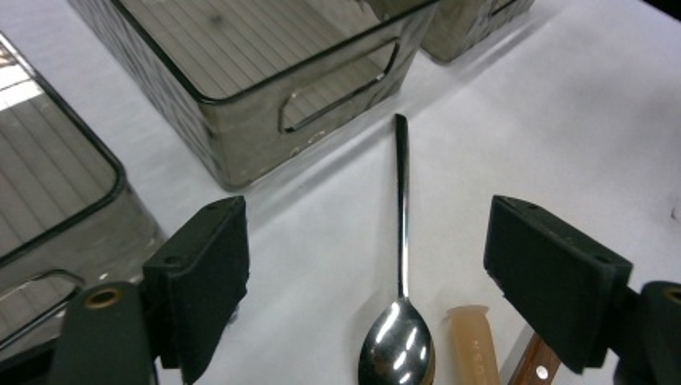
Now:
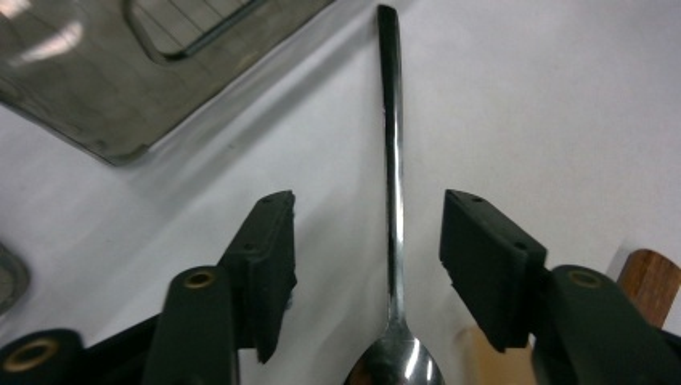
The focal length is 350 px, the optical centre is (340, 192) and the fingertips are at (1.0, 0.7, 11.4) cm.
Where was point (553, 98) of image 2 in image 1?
[506, 178]
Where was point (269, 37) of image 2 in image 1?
[332, 125]
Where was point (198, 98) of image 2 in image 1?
[284, 157]
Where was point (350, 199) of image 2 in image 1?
[374, 227]
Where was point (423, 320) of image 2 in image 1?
[419, 306]
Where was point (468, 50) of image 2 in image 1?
[451, 144]
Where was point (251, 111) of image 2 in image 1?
[314, 167]
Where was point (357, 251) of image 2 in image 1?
[378, 259]
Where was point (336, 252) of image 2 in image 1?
[363, 258]
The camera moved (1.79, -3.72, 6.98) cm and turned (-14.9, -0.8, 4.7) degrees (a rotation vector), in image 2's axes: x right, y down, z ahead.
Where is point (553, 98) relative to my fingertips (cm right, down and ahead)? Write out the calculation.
In image 1: (506, 178)
Lens distortion: small
Corrected for the turn = (506, 178) rotated by (14.9, 0.8, -4.7) degrees = (515, 68)
Disparity in x = 515 − 553 = -38 px
Pixels from centre = 515 − 340 = 175 px
Depth = (focal length × move right − pixels from centre × move ahead) / disparity = (350 × 1.79 − 175 × 6.98) / (-38) = (626.5 − 1221.5) / (-38) = -595 / (-38) = 15.7 cm
Right of the camera ≈ 9.7 cm
Down from the camera ≈ -4.3 cm
Offset = (right, down, depth) − fingertips = (9.7, -4.3, 15.7) − (1.0, 0.7, 11.4) = (8.7, -5.0, 4.3) cm
Between the fingers? no
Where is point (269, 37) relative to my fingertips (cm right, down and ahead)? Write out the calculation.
In image 1: (332, 125)
Lens distortion: small
Corrected for the turn = (332, 125) rotated by (14.9, 0.8, -4.7) degrees = (326, 24)
Disparity in x = 326 − 269 = 57 px
Pixels from centre = 326 − 340 = -14 px
Depth = (focal length × move right − pixels from centre × move ahead) / disparity = (350 × 1.79 − (-14) × 6.98) / 57 = (626.5 − (-97.72)) / 57 = 724.22 / 57 = 12.7 cm
Right of the camera = (x − centre x) × depth / focal length = (269 − 340) × 12.7 / 350 = -2.6 cm
Down from the camera = (y − centre y) × depth / focal length = (37 − 192) × 12.7 / 350 = -5.6 cm
Offset = (right, down, depth) − fingertips = (-2.6, -5.6, 12.7) − (1.0, 0.7, 11.4) = (-3.6, -6.3, 1.3) cm
Between the fingers? no
